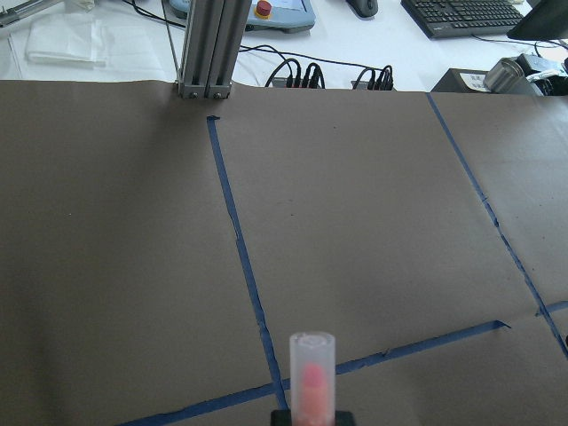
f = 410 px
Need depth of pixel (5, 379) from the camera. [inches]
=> 13.3 inches
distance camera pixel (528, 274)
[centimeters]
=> 58.5 centimeters
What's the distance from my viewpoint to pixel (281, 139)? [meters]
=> 0.565 meters
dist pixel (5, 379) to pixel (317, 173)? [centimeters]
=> 39.9 centimeters
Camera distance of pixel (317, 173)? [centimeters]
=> 55.6 centimeters
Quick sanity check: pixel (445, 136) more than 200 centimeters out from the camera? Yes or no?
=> no
